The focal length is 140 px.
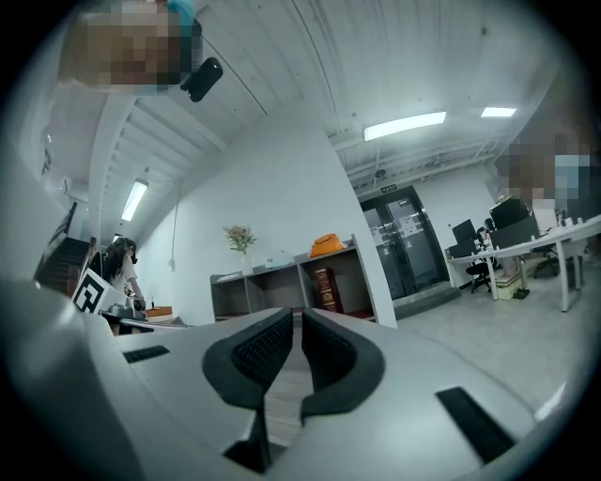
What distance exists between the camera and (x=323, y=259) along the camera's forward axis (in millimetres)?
654

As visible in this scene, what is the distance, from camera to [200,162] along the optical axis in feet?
5.329

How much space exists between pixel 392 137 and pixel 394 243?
2325mm

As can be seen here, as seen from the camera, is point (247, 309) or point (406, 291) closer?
point (247, 309)

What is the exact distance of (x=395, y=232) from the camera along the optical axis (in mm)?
3107

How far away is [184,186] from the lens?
166.8cm

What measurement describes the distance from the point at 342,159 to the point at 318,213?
6.156 ft

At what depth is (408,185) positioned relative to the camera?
307.3 cm

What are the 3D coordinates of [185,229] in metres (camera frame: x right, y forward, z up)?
(-1.300, 1.346, 0.104)

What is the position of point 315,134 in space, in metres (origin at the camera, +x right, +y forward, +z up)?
(0.110, 0.933, 0.790)

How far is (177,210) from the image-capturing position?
156.5 cm

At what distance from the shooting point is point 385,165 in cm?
232.9

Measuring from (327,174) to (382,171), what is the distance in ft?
7.461

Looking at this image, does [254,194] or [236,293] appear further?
[254,194]

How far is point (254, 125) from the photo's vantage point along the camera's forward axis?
1.311m

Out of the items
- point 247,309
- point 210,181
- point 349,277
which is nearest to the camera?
point 349,277

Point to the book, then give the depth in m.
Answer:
(327, 288), 0.517 m

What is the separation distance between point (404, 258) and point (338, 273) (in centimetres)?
321.4
